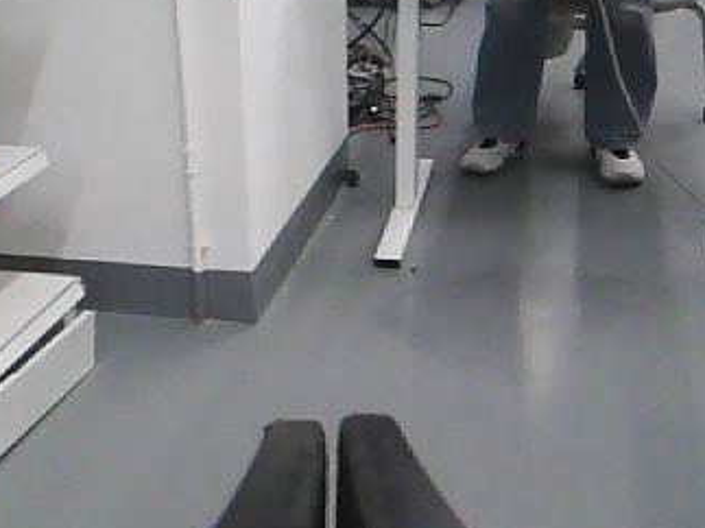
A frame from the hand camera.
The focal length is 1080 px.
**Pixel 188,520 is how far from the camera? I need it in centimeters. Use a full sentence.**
From the viewpoint of this photo, pixel 188,520 is 160.5 cm away.

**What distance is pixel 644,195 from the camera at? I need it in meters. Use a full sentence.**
From where the picture was taken, pixel 644,195 is about 2.803 m away.

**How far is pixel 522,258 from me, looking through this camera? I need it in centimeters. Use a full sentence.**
The depth of pixel 522,258 is 244.6 cm.

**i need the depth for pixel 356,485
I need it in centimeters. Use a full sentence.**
Along the camera's viewing axis, pixel 356,485 is 10.6 cm out.

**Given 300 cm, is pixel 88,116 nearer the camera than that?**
yep

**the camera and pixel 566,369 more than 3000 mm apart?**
nope

